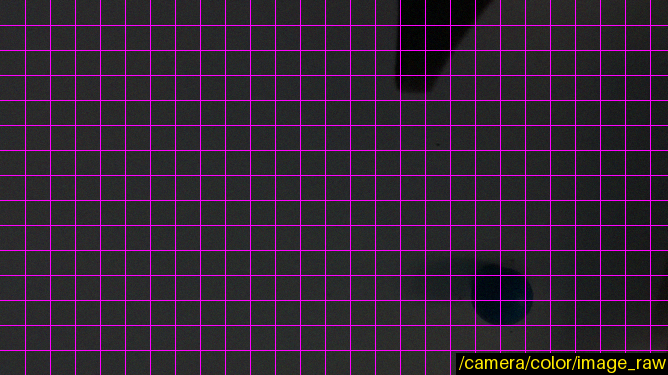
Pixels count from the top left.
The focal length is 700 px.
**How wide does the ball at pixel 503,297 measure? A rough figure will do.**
It measures about 0.04 meters.

